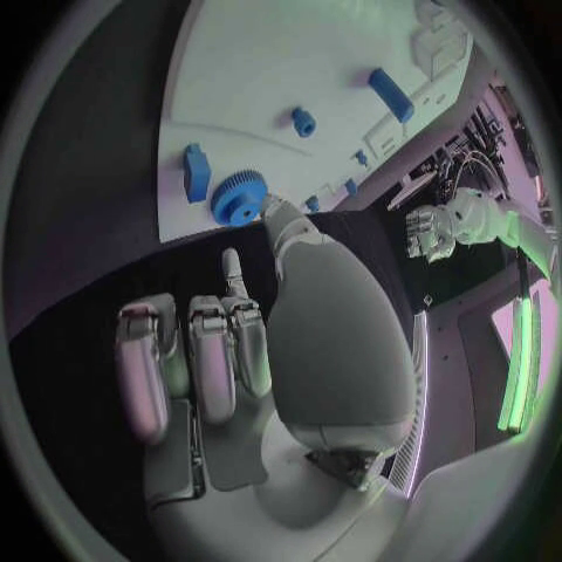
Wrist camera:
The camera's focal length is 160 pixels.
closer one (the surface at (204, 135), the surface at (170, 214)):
surface at (204, 135)
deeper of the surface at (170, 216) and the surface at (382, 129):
surface at (382, 129)
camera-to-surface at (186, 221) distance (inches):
5.4
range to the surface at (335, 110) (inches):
3.7
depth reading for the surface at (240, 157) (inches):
4.2
